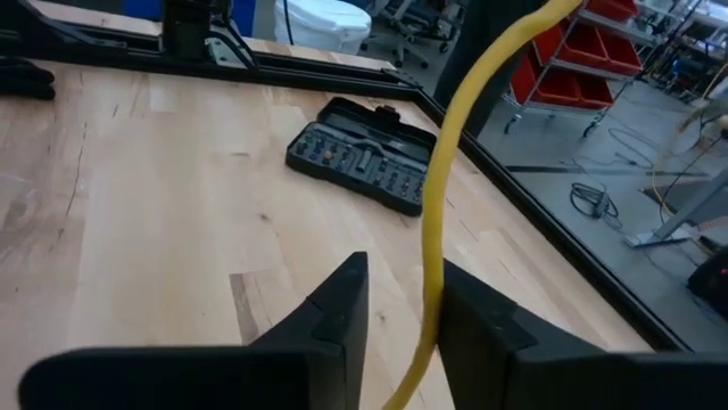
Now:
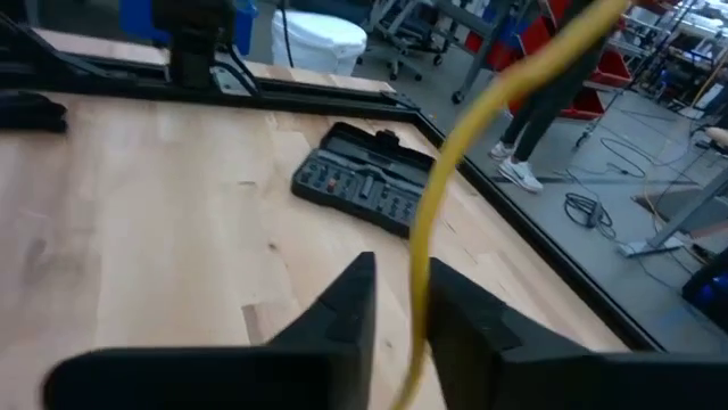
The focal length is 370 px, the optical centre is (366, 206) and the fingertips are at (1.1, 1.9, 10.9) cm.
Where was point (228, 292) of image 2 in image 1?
[216, 260]
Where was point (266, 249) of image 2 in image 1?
[257, 220]
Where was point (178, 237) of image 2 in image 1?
[166, 205]
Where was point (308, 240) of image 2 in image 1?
[301, 212]
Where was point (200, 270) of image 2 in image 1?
[188, 238]
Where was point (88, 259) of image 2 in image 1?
[70, 223]
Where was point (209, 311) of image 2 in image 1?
[197, 279]
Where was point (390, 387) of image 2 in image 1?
[385, 362]
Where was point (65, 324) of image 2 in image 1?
[44, 285]
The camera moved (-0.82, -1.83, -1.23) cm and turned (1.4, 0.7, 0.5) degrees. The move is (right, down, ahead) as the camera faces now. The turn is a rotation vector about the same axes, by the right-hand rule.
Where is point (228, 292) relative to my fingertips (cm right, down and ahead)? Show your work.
Match in image 1: (216, 260)
Lens distortion: small
Corrected for the turn = (216, 260) rotated by (-1.4, -0.7, -0.5) degrees = (211, 271)
Disparity in y = 271 − 292 = -21 px
Pixels from centre = 271 − 206 = 65 px
Depth = (focal length × move down − pixels from centre × move ahead) / disparity = (370 × (-1.83) − 65 × (-1.23)) / (-21) = (-677.1 − (-79.95)) / (-21) = -597.15 / (-21) = 28.4 cm
Right of the camera = (x − centre x) × depth / focal length = (228 − 366) × 28.4 / 370 = -10.6 cm
Down from the camera = (y − centre y) × depth / focal length = (292 − 206) × 28.4 / 370 = 6.6 cm
From the fingertips = (right, down, depth) − fingertips = (-10.6, 6.6, 28.4) − (1.1, 1.9, 10.9) = (-11.7, 4.7, 17.5) cm
Between the fingers? no
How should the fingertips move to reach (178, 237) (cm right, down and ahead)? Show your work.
Match in image 1: (166, 205)
Lens distortion: small
Corrected for the turn = (166, 205) rotated by (-1.4, -0.7, -0.5) degrees = (160, 216)
Disparity in y = 216 − 237 = -21 px
Pixels from centre = 216 − 206 = 10 px
Depth = (focal length × move down − pixels from centre × move ahead) / disparity = (370 × (-1.83) − 10 × (-1.23)) / (-21) = (-677.1 − (-12.3)) / (-21) = -664.8 / (-21) = 31.7 cm
Right of the camera = (x − centre x) × depth / focal length = (178 − 366) × 31.7 / 370 = -16.1 cm
Down from the camera = (y − centre y) × depth / focal length = (237 − 206) × 31.7 / 370 = 2.7 cm
From the fingertips = (right, down, depth) − fingertips = (-16.1, 2.7, 31.7) − (1.1, 1.9, 10.9) = (-17.2, 0.8, 20.8) cm
Between the fingers? no
